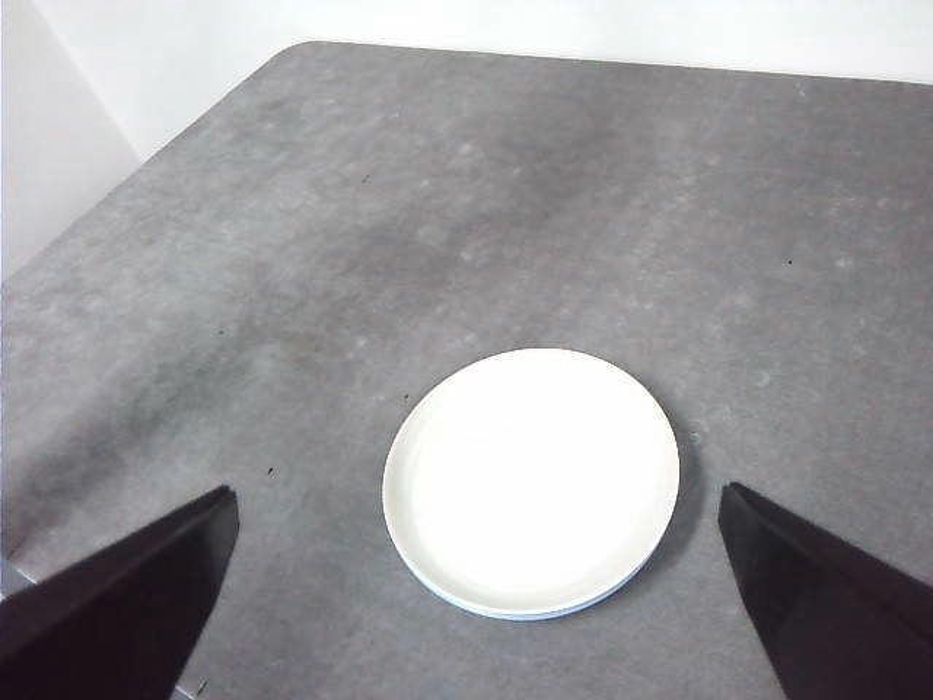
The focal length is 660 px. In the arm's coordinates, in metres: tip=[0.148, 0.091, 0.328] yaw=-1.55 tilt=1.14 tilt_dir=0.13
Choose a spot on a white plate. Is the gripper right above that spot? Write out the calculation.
White plate: at (532, 474)
Where the gripper would land: below the image
Offset right in the image ≈ -0.032 m
Offset up in the image ≈ 0.196 m
Image right, in the arm's axes = (cos(yaw), sin(yaw)) = (cos(-1.55), sin(-1.55)) = (0.021, -1.000)
Image up, in the arm's axes = (-sin(yaw), cos(yaw)) = (1.000, 0.021)
Move = offset right * image right + offset up * image up = -0.032 * (0.021, -1.000) + 0.196 * (1.000, 0.021) = (0.195, 0.036) m
Target = tip + move = (0.148, 0.091) + (0.195, 0.036) = (0.343, 0.127) m
Length of the move = sqrt(0.195^2 + 0.036^2) = 0.198 m
Lined up (within 0.02 m)? 0.198 >= 0.02, so no
